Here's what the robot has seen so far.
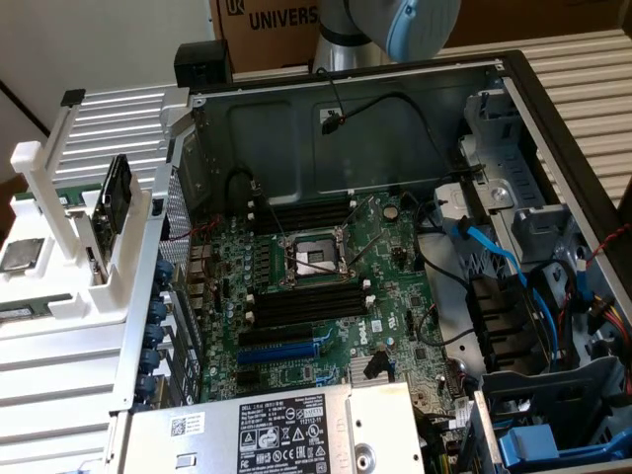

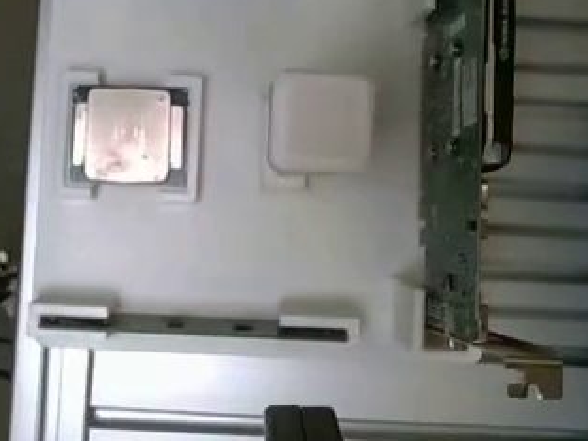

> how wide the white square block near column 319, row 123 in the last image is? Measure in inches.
1
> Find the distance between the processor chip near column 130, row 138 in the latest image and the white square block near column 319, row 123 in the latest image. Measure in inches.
6
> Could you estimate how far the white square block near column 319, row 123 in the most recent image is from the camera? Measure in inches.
8
